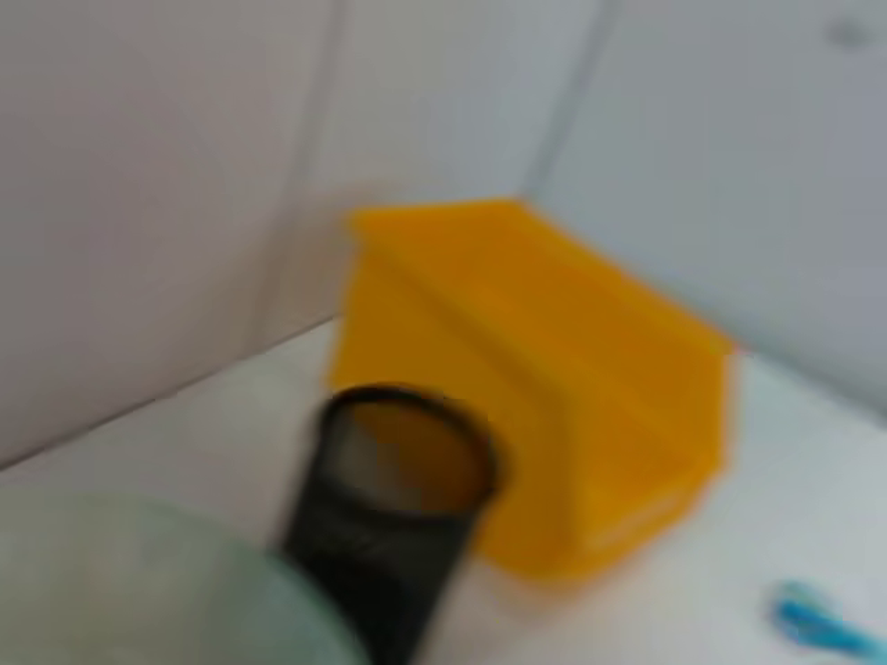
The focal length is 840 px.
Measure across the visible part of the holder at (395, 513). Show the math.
Physical span ≈ 9.7 cm
Edge pixels: (333, 606), (433, 399)
Span in pixels = √((433 − 333)² + (606 − 399)²) = 230 px
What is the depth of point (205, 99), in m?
0.408
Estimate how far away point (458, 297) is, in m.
0.428
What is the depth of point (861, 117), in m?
0.707
